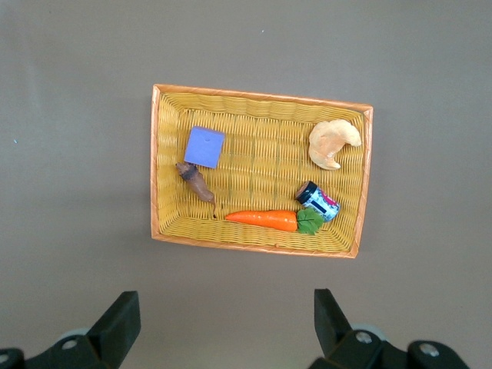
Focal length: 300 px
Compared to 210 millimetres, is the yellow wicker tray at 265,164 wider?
Yes.
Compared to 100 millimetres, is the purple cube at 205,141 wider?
No.
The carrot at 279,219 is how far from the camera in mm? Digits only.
584
